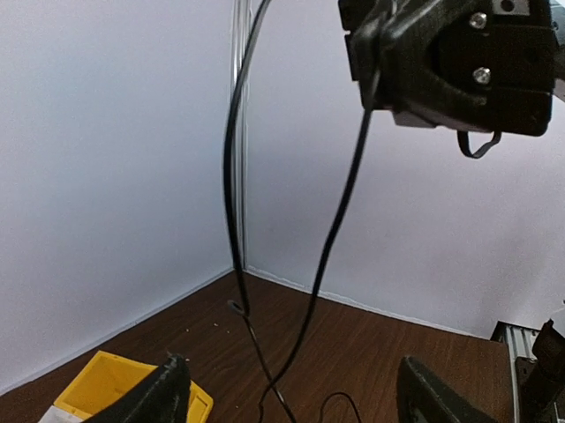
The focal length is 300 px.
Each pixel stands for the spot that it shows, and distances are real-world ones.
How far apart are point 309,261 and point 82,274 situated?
0.525m

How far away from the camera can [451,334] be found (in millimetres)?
526

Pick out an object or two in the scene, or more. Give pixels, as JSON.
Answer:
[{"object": "thin black cable", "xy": [340, 221]}]

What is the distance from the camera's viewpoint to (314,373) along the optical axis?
1.472 feet

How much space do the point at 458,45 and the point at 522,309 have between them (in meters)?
0.664

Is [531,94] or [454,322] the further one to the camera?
[454,322]

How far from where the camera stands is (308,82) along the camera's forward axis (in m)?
0.636

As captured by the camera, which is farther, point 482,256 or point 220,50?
point 220,50

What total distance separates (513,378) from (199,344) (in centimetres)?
58.5

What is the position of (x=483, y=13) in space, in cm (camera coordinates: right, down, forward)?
(7.2, -7.7, 7.6)

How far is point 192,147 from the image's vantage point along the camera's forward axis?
25.39 inches

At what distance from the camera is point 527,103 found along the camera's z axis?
90mm

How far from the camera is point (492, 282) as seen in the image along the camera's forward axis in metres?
0.527

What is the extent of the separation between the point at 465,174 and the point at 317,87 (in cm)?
37.2

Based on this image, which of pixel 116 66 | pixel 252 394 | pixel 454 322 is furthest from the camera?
pixel 454 322

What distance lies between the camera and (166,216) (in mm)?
617

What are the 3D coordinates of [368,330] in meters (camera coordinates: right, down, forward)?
(0.159, 0.222, 0.561)

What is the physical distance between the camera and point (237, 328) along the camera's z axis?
1.842 ft
